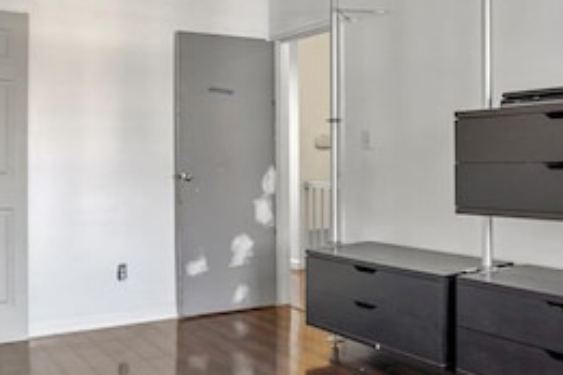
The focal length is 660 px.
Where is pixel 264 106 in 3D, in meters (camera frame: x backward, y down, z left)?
(-4.91, -0.60, 0.11)

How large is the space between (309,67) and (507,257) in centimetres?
417

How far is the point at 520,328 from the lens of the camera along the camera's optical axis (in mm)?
2502

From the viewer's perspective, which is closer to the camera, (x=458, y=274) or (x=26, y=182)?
(x=458, y=274)

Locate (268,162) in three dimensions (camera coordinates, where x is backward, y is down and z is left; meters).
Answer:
(-4.93, -0.19, 0.08)

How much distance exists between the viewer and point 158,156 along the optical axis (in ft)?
15.1

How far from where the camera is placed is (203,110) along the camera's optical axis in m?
4.70

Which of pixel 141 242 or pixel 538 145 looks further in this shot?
pixel 141 242

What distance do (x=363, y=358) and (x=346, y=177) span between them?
1.15 m

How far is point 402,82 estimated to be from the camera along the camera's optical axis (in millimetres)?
3710

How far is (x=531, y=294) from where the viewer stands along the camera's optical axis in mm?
2460

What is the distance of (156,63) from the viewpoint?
15.0 feet

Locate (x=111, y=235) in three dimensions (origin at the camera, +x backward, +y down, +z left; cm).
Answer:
(-447, 32, 111)

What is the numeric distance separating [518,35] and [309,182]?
150 inches

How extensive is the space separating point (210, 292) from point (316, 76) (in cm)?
295

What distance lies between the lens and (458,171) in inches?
114

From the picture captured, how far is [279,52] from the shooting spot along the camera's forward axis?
16.3ft

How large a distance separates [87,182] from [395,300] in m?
2.28

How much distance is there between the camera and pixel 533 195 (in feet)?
8.41

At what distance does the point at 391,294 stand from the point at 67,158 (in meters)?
2.33
